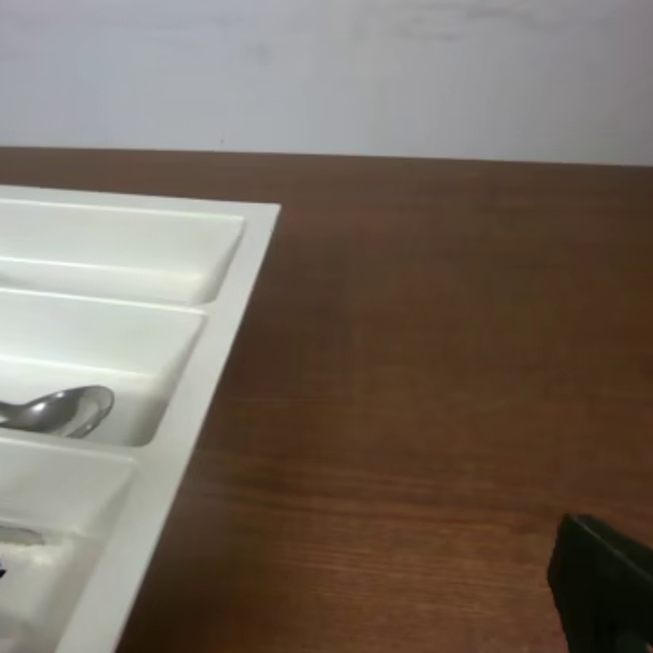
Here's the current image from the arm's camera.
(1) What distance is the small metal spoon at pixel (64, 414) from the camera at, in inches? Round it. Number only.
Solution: 12
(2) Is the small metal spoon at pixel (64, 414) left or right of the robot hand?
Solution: left
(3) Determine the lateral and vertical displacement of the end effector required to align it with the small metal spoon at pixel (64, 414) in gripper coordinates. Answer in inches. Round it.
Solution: left: 4, then down: 4
